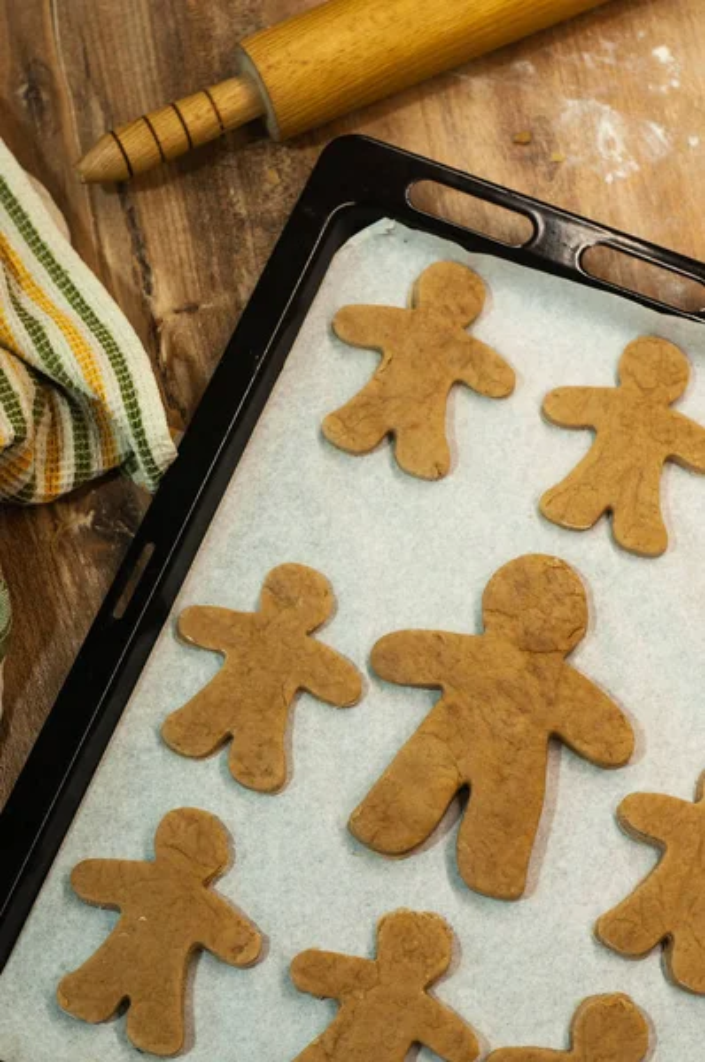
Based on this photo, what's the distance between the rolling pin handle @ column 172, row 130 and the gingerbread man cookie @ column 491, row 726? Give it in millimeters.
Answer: approx. 307 millimeters
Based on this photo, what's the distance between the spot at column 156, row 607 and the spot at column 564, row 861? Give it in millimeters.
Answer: approx. 198 millimeters
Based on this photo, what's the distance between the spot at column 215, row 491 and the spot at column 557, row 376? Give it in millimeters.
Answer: approx. 158 millimeters
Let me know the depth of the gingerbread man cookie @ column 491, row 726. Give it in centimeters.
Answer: approx. 81.6 centimeters
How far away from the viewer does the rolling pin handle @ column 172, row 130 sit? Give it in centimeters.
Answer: approx. 90.2 centimeters
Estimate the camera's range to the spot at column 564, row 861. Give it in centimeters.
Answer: approx. 80.5 centimeters
